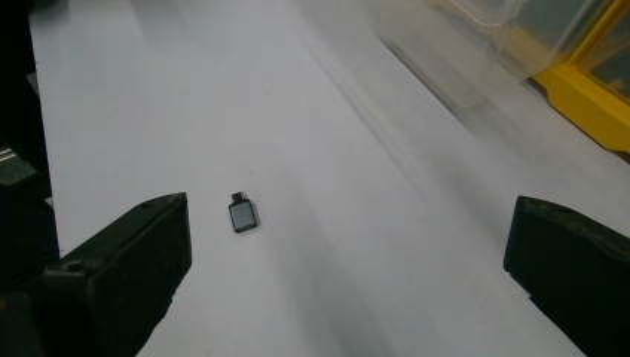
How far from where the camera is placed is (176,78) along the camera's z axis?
0.276m

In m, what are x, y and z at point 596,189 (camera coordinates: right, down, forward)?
(0.179, 0.006, 0.202)

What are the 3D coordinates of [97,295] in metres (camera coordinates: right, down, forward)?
(-0.038, 0.020, 0.057)

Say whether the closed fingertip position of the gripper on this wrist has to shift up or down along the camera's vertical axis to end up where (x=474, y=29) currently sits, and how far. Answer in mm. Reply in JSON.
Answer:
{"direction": "up", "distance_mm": 91}

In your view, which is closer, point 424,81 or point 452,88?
point 452,88

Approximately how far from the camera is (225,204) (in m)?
0.215

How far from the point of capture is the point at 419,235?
196 mm

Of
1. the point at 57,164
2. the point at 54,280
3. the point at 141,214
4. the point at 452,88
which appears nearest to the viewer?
the point at 54,280

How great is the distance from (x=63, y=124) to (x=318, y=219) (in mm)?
225

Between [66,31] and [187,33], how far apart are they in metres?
0.128

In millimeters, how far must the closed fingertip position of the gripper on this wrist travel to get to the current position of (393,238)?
96

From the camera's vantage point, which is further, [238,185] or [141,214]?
[238,185]

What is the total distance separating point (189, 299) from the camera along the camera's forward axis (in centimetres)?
18.7

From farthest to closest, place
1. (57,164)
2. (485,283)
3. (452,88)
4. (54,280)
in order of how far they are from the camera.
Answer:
(57,164)
(452,88)
(485,283)
(54,280)

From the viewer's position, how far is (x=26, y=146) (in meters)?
0.448

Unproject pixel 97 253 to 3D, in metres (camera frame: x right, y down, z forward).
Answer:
(-0.041, 0.014, 0.061)

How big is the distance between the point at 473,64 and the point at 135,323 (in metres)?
0.203

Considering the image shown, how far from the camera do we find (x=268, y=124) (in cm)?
24.5

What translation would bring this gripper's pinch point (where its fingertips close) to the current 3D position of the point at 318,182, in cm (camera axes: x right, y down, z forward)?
(-0.6, -0.6, 10.6)

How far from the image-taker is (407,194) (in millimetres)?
210

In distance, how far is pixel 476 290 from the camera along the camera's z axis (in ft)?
0.585

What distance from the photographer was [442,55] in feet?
0.677

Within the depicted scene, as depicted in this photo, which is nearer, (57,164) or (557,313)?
(557,313)

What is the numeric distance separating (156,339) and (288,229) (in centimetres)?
9.5

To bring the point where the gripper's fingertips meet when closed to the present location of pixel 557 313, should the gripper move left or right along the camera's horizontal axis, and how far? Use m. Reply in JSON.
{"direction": "right", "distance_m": 0.043}

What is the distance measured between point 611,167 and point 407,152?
13.1 cm

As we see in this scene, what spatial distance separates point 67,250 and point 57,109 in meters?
0.134
